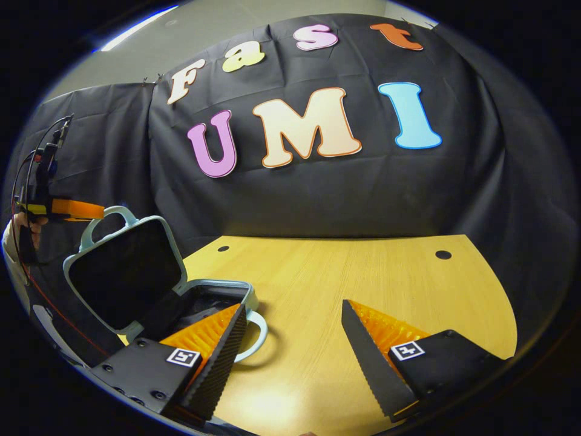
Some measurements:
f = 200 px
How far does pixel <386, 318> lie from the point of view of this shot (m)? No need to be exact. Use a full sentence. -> The depth of pixel <386, 318> is 0.10 metres.
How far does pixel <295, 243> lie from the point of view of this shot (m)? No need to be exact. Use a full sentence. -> The depth of pixel <295, 243> is 0.75 metres.
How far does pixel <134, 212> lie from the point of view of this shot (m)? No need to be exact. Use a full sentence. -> The depth of pixel <134, 212> is 0.81 metres.
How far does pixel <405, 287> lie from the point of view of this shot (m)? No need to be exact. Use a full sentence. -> The depth of pixel <405, 287> is 0.40 metres.
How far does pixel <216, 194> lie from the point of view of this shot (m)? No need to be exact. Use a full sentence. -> The depth of pixel <216, 194> is 0.81 metres.
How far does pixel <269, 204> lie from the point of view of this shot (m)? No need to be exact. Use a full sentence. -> The depth of pixel <269, 204> is 0.75 metres.
